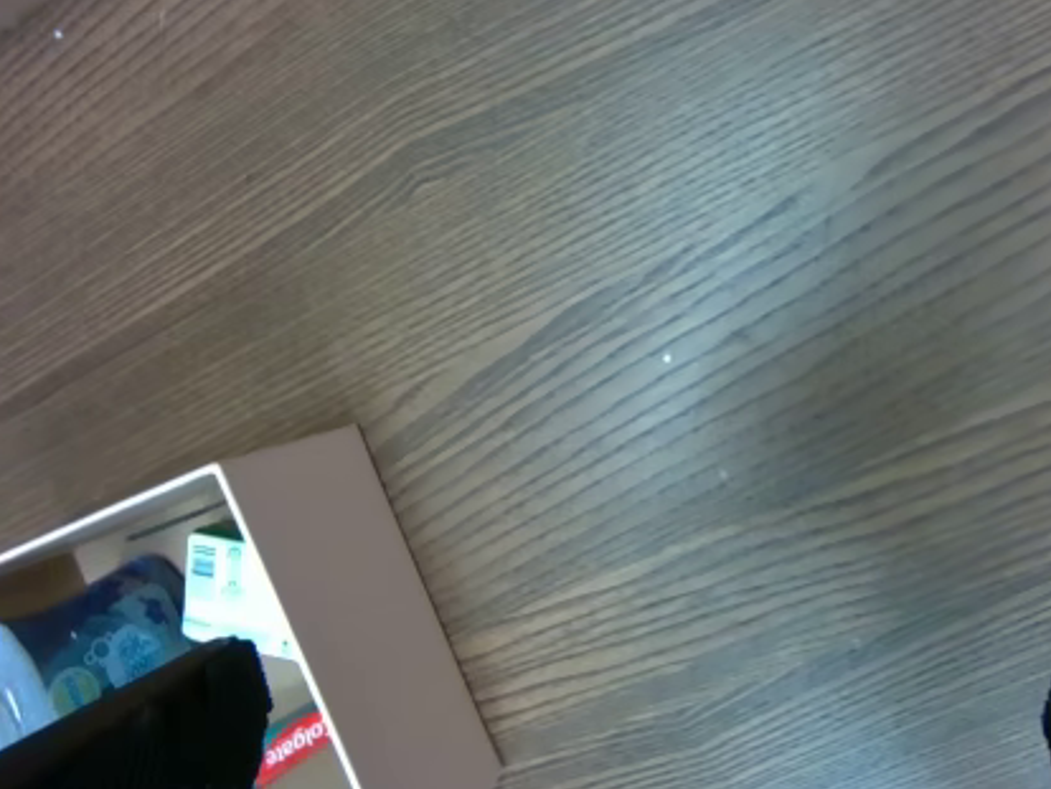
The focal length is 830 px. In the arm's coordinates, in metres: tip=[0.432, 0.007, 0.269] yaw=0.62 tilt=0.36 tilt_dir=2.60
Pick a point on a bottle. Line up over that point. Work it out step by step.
Bottle: at (24, 668)
Going straight down, the gripper lands at: (741, 403)
Error right in the picture ≈ -0.283 m
Error up in the picture ≈ -0.104 m
Picture right, in the arm's axes = (cos(yaw), sin(yaw)) = (cos(0.62), sin(0.62)) = (0.814, 0.581)
Picture up, in the arm's axes = (-sin(yaw), cos(yaw)) = (-0.581, 0.814)
Move = error right * picture right + error up * picture up = -0.283 * (0.814, 0.581) + (-0.104) * (-0.581, 0.814) = (-0.170, -0.249) m
Target = tip + move = (0.432, 0.007) + (-0.170, -0.249) = (0.262, -0.242) m
Length of the move = sqrt((-0.170)^2 + (-0.249)^2) = 0.301 m
Lined up before the move (within 0.02 m)? 0.301 >= 0.02, so no
